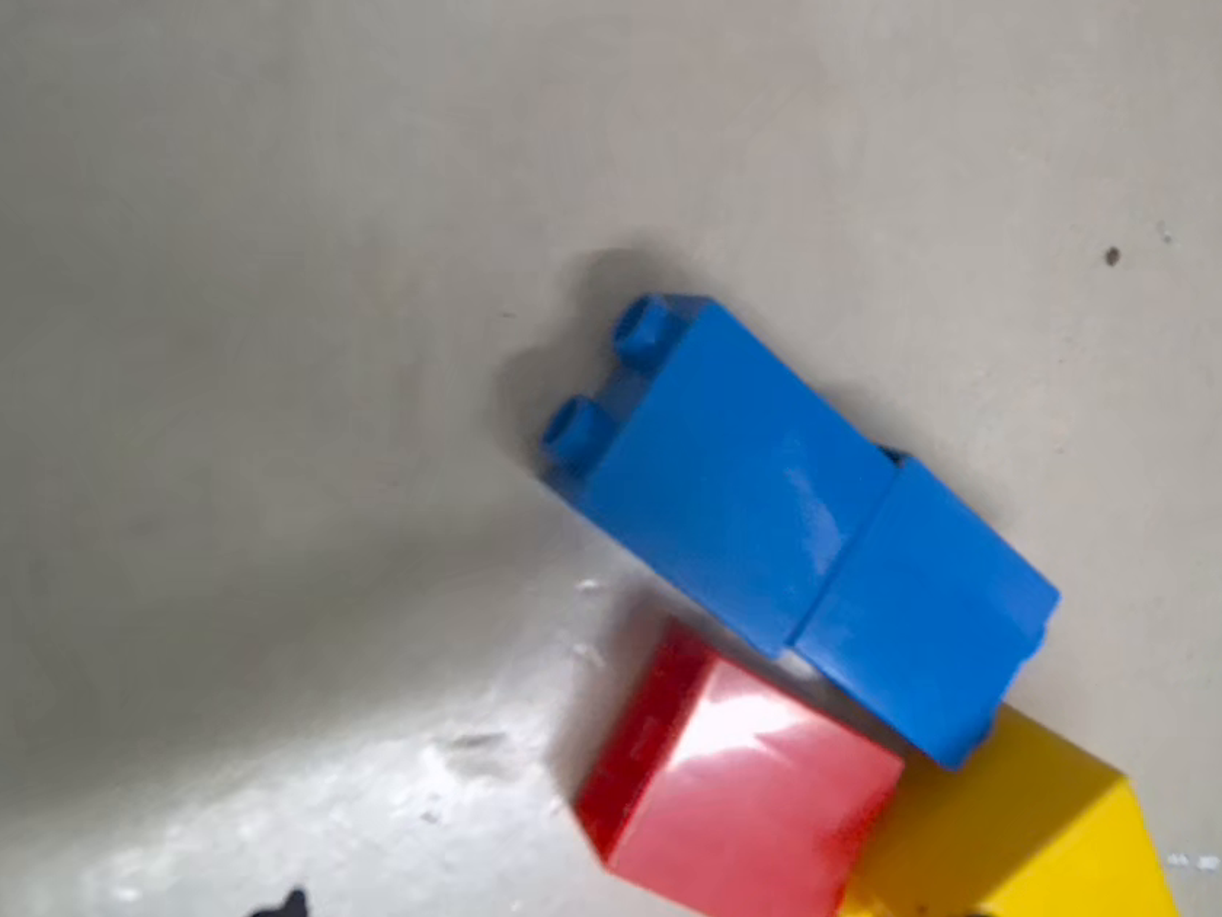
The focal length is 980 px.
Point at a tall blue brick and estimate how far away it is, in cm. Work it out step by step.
Position in the image: (701, 460)
Edges: (609, 377), (841, 558)
Size in pixels = sqrt((841 - 609)**2 + (558 - 377)**2) = 294 px
True size ~ 4.1 cm
Depth = focal length * true size / size in pixels = 980 * 4.1 / 294 = 13.7 cm
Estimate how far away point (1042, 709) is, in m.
0.176
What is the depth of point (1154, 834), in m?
0.189
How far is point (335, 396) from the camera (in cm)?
12.8
